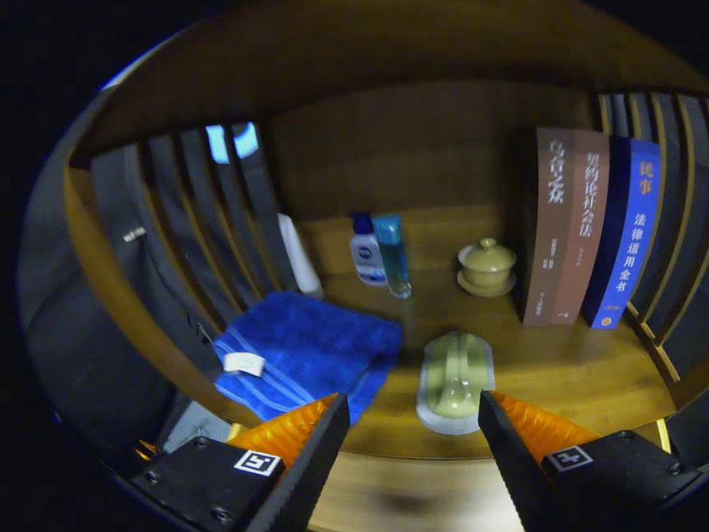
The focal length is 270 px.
### Is it point (313, 120) or the folded blue towel at (305, 352) that's farther from the camera?
point (313, 120)

### What's the distance from my viewpoint to the wooden countertop at (574, 378)?
189 mm

### What's the straight distance from the saucer at (480, 292) over to the wooden countertop at (574, 378)?
188 mm

